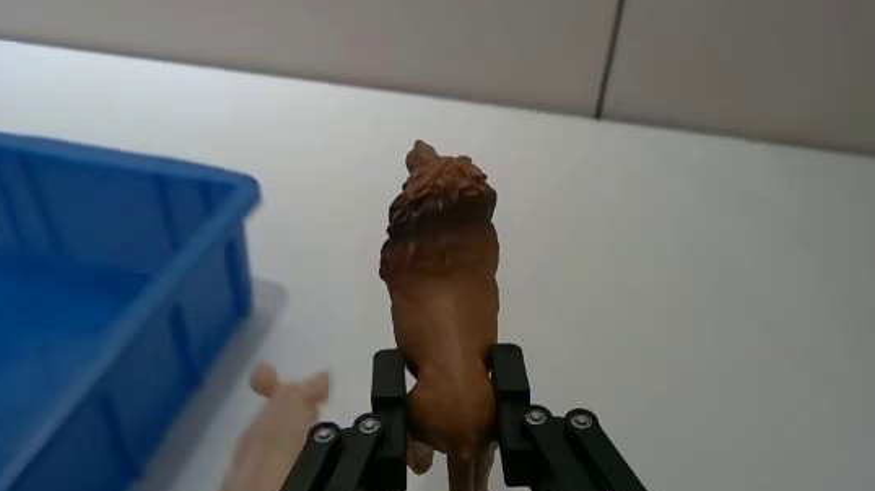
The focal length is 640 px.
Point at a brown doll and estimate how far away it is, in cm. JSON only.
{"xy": [441, 277], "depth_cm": 16.8}
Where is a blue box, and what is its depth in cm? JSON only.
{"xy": [93, 161], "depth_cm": 31.4}
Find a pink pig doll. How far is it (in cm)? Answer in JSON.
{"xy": [257, 465], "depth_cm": 20.7}
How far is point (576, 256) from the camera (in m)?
0.386
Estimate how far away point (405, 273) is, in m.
0.170
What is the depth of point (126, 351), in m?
0.219
